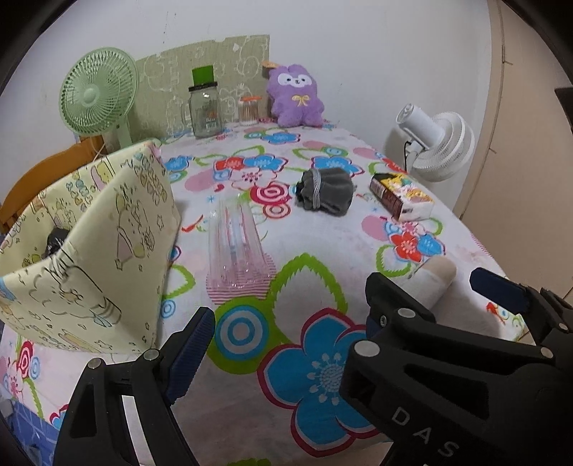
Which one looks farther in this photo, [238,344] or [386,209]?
[386,209]

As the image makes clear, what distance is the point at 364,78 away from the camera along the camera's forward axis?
53.5 centimetres

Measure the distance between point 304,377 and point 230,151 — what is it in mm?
380

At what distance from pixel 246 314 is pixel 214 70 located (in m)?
0.652

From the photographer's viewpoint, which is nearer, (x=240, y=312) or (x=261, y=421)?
(x=261, y=421)

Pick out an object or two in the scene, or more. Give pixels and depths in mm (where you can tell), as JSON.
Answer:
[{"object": "purple plush", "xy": [295, 95], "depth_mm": 450}, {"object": "clear pink plastic case", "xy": [236, 244]}, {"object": "white fan", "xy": [436, 143], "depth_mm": 536}, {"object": "green fan", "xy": [96, 96]}, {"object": "glass jar", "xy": [203, 111]}, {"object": "printed snack box", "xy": [400, 195], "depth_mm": 211}]

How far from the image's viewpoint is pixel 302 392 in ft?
0.360

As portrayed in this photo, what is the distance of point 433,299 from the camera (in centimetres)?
13.4

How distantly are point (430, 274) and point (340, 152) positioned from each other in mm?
285

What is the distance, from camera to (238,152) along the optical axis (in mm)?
363

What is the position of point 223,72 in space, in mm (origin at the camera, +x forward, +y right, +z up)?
(455, -185, 506)

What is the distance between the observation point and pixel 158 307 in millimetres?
142

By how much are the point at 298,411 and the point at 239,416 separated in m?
0.034

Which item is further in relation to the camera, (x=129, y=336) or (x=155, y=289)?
(x=155, y=289)

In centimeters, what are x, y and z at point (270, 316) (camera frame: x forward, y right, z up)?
(14.7, -1.2, -4.5)

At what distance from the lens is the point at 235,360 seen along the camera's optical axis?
12.4 cm

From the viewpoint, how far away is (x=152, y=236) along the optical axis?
14.5cm

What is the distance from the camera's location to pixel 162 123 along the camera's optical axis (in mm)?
504
